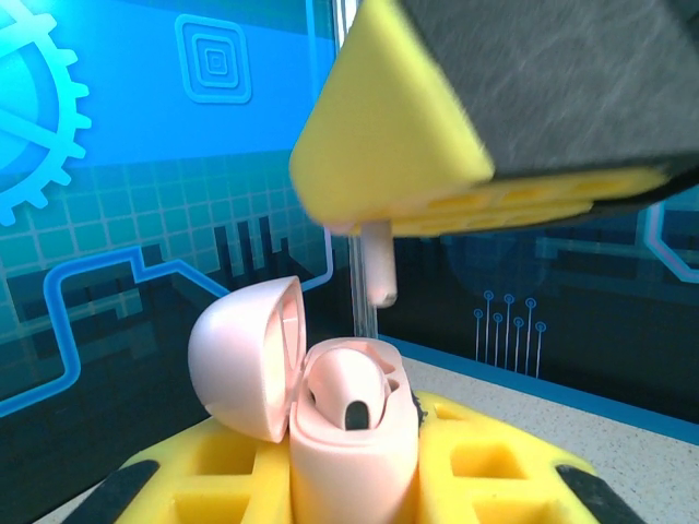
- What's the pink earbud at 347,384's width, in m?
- about 0.014 m
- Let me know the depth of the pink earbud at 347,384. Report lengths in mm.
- about 65 mm
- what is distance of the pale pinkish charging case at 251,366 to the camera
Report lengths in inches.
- about 2.4 in
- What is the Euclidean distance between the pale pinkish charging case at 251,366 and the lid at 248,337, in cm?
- about 0.4 cm
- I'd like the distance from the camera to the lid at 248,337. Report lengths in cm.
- about 6.4 cm
